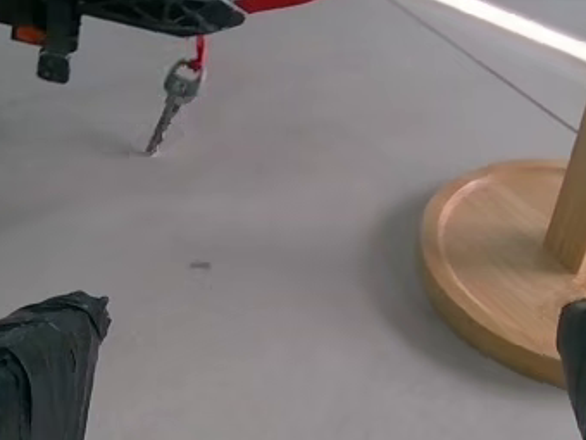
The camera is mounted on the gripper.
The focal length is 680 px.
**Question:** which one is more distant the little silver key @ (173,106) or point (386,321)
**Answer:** little silver key @ (173,106)

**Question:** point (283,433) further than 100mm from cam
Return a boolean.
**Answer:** True

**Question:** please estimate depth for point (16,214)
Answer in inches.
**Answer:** 12.1

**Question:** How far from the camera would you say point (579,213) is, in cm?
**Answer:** 25.9

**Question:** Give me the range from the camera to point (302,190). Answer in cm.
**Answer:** 32.5

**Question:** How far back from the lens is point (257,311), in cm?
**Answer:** 26.5

